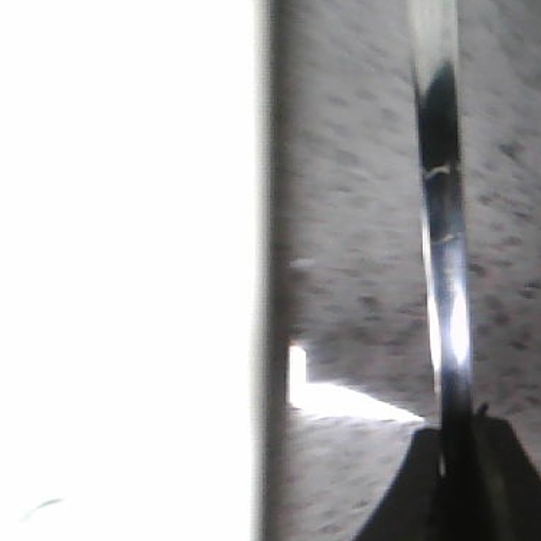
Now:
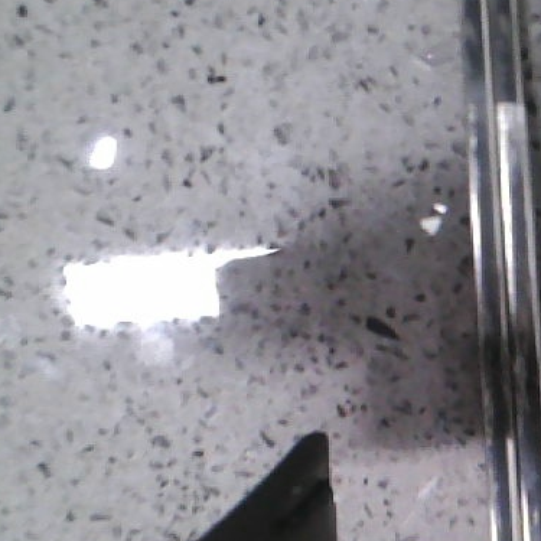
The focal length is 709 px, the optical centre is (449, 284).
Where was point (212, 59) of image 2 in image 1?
out of view
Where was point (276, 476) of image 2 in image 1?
on the gripper
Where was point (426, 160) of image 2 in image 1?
out of view
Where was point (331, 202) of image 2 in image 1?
out of view
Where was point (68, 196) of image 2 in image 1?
out of view
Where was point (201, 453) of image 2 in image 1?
out of view
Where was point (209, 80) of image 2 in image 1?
out of view
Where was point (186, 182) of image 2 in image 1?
out of view
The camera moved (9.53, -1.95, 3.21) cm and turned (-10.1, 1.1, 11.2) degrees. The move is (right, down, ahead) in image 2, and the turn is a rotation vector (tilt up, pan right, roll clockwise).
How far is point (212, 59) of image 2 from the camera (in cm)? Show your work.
Same point in image 1: out of view, so can't triangulate
Depth by eye ~ 12.1 cm
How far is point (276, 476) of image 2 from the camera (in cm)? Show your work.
Same point in image 1: it moves with the camera, so can't triangulate
Depth by eye ~ 9.6 cm
